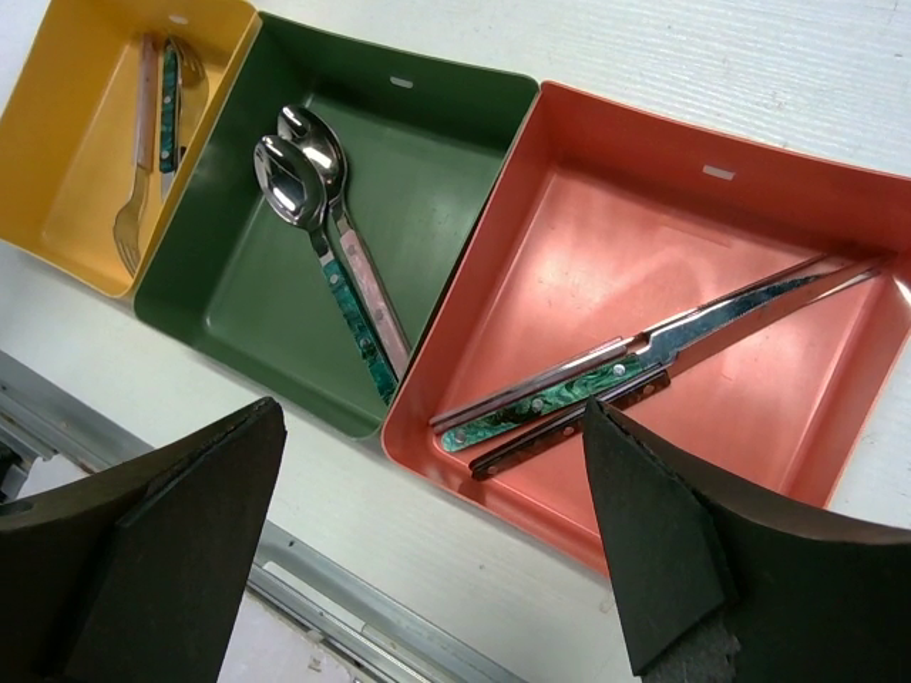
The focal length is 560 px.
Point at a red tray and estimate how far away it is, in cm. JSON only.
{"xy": [628, 216], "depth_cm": 31.0}
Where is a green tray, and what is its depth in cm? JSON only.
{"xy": [235, 288], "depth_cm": 38.1}
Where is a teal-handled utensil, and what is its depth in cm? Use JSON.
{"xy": [292, 188], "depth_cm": 35.4}
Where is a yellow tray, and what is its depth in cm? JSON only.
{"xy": [67, 120], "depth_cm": 42.9}
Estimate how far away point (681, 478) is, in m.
0.092
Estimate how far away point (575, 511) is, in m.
0.292
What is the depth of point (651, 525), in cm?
10.0
